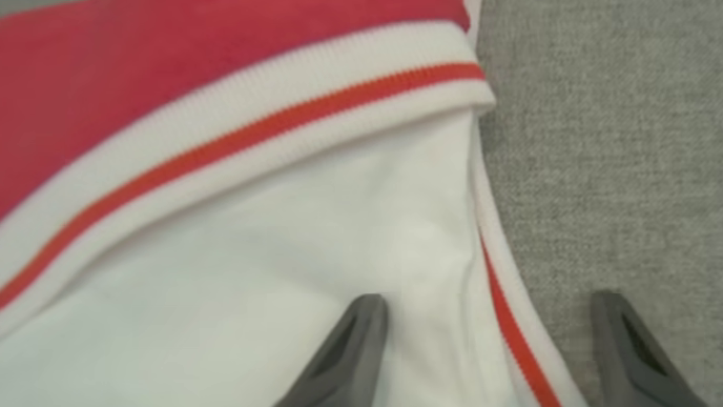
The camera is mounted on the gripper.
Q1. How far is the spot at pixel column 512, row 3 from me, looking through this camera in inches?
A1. 4.6 inches

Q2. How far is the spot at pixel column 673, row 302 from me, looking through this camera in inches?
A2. 3.5 inches

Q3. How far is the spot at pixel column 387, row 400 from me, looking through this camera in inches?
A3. 3.6 inches

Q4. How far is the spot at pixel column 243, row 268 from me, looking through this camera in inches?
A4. 4.2 inches

